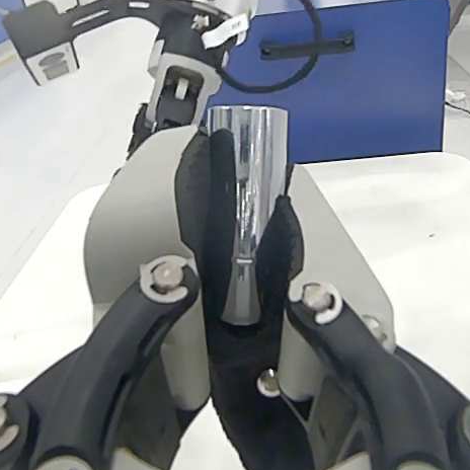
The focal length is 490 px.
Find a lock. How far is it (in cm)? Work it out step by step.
Location: (248, 167)
Opposite edges: (247, 105), (247, 324)
Apparent span = 324 - 105 = 219 px
Physical span ≈ 4.9 cm
Distance from the camera = focal length · physical span / apparent span = 490 · 4.9 / 219 = 11.0 cm
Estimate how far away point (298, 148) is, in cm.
80.6
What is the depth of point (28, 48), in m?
0.304
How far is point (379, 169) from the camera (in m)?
0.705
